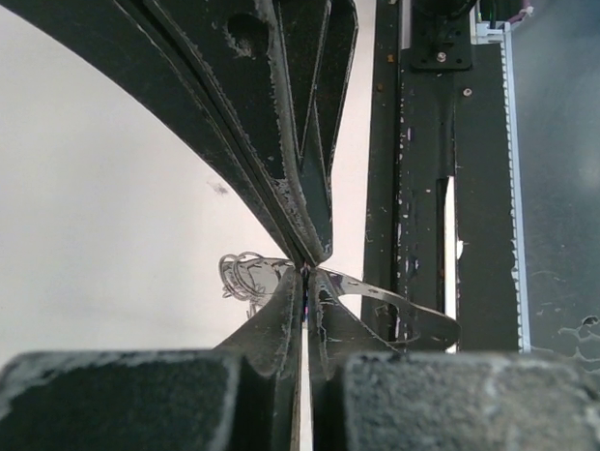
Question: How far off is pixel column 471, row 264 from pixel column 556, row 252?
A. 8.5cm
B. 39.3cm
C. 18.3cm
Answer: A

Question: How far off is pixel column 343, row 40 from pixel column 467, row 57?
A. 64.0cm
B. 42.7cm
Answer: B

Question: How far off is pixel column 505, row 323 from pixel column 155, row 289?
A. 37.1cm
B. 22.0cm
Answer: A

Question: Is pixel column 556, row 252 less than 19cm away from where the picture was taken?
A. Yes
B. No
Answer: B

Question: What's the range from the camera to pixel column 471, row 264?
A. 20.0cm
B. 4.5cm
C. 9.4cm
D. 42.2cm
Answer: D

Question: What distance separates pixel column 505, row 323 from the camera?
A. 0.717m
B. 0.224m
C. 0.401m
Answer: C

